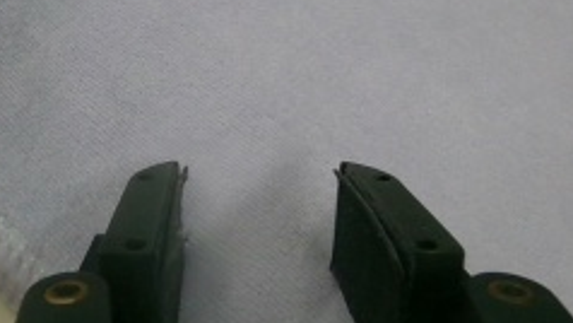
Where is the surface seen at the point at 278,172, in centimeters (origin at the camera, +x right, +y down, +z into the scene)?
(-0.2, 0.2, 11.1)

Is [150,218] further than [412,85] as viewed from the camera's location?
No

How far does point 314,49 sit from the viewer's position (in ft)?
0.465

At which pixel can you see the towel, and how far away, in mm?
[422,30], 166 mm

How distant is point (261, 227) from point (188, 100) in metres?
0.034

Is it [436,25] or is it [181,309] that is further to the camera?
[436,25]

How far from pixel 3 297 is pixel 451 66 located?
0.134m

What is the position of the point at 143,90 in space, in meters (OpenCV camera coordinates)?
(-0.031, -0.015, 0.110)

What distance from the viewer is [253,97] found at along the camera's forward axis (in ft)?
0.403

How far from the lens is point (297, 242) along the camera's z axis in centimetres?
10.3

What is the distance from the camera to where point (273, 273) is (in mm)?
99

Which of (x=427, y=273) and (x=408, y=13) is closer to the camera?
(x=427, y=273)

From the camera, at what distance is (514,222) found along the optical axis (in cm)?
13.6

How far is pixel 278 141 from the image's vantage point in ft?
0.383

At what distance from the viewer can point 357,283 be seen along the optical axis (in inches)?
3.48

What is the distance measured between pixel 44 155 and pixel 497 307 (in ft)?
0.252

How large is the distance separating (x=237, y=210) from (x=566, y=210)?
0.305ft

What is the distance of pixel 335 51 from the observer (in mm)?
145
